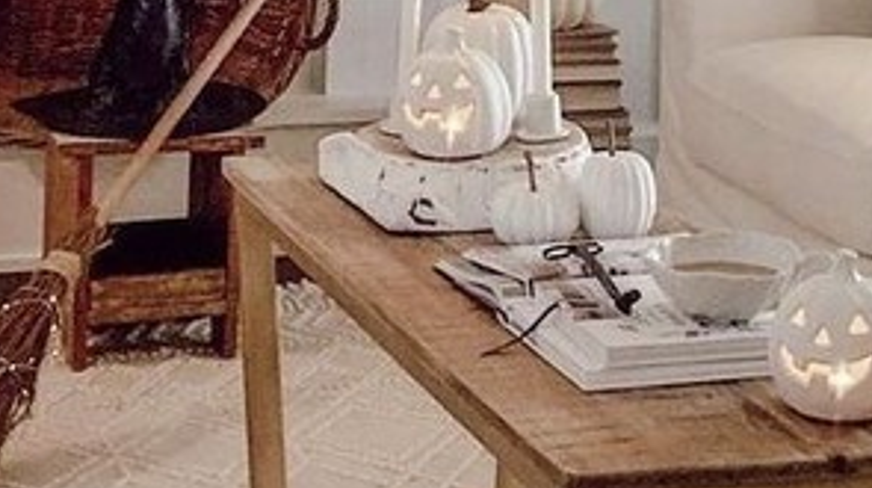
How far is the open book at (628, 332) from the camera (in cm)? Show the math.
Opposite edges: (438, 270), (769, 373)
Actual span ≈ 30.7 cm
Span in the image = √((769 − 438)² + (373 − 270)²) = 347 px
Focal length ≈ 2970 px
Depth = focal length × actual span ÷ span in the image = 2970 × 30.7 ÷ 347 = 262.8 cm
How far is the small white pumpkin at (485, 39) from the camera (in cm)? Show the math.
Opposite edges: (430, 23), (529, 86)
Actual span ≈ 12.5 cm
Span in the image = √((529 − 430)² + (86 − 23)²) = 117 px
Depth = focal length × actual span ÷ span in the image = 2970 × 12.5 ÷ 117 = 317.3 cm
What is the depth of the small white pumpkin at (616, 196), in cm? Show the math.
Opposite edges: (616, 151), (616, 241)
Actual span ≈ 8.8 cm
Span in the image = 241 − 151 = 90 px
Depth = focal length × actual span ÷ span in the image = 2970 × 8.8 ÷ 90 = 290.4 cm
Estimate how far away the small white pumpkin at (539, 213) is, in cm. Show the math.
Opposite edges: (489, 208), (579, 208)
Actual span ≈ 8.8 cm
Span in the image = 579 − 489 = 90 px
Depth = focal length × actual span ÷ span in the image = 2970 × 8.8 ÷ 90 = 290.4 cm
